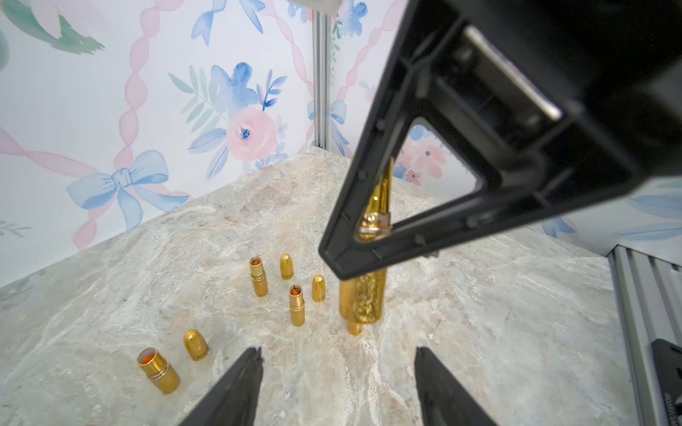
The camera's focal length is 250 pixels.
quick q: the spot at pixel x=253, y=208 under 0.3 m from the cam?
no
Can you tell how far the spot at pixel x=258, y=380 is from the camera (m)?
I'd say 0.089 m.
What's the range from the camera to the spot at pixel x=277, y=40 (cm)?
56.0 cm.
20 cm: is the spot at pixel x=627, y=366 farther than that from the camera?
yes
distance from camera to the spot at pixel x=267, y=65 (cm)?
Its depth is about 56.4 cm.
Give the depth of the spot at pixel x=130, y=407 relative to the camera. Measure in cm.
Approximately 24.5 cm.
